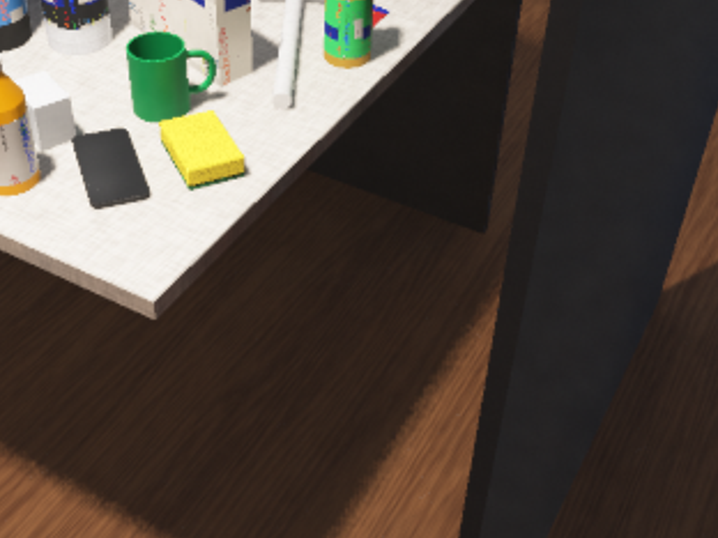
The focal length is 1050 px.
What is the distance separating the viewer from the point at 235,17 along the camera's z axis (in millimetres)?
1317

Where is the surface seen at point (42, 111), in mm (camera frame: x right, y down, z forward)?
(-372, -185, 1212)

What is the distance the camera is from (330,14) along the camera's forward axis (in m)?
1.367

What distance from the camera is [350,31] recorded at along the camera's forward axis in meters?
1.371

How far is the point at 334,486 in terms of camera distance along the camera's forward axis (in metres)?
1.689

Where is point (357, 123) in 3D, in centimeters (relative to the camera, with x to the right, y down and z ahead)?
(-0.2, -30.2, 214.9)

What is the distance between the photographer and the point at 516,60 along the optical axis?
8.790ft

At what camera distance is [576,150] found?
77.4 cm

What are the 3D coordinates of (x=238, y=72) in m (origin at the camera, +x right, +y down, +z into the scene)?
(-0.160, -0.261, 1.372)

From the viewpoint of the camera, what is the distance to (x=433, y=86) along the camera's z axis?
6.561 ft

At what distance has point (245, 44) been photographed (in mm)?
1354

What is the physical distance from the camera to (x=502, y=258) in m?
2.109
